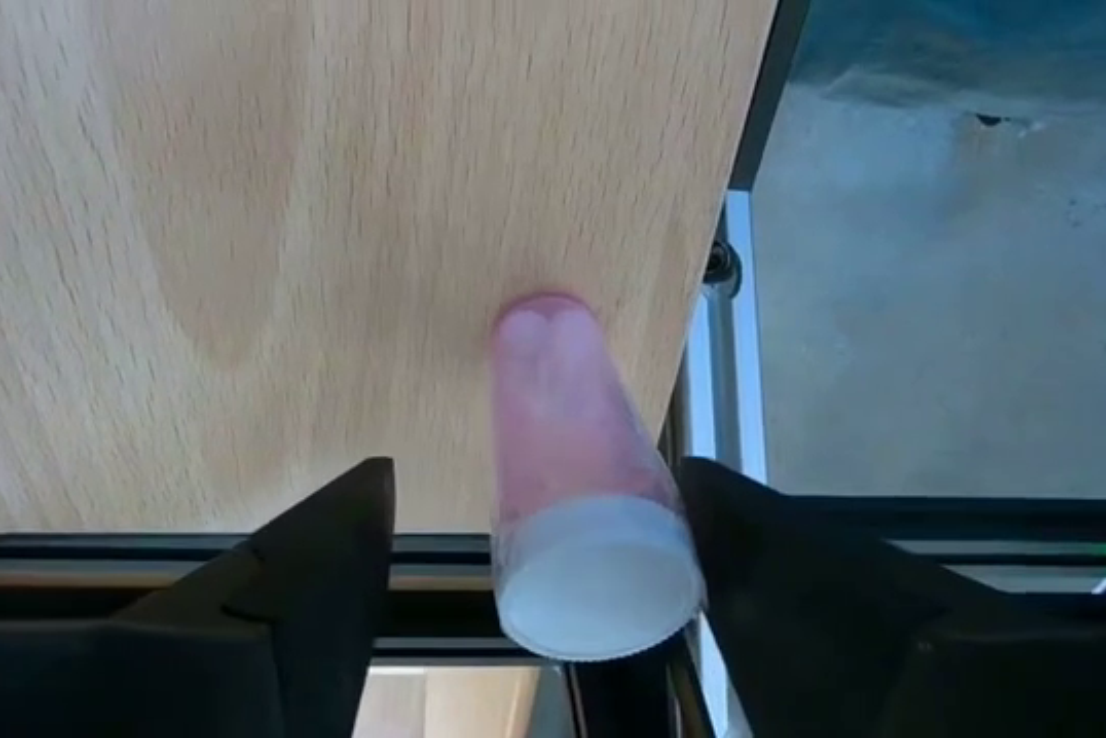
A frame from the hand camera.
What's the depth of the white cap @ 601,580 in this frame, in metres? 0.081
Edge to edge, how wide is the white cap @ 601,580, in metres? 0.025
